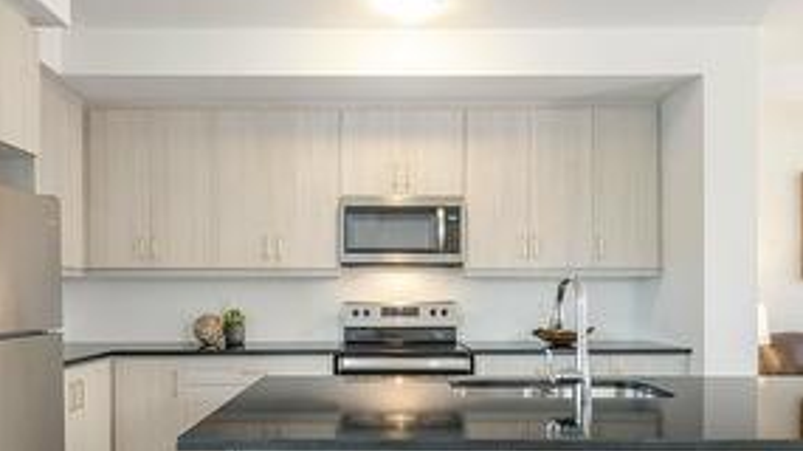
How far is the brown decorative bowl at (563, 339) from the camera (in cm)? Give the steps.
Opposite edges: (531, 334), (593, 333)
Actual size ~ 21.1 cm
Size in the image = sqrt((593 - 531)**2 + (334 - 333)**2) = 62 px
Focal length ~ 830 px
Depth = focal length * actual size / size in the image = 830 * 21.1 / 62 = 282.5 cm
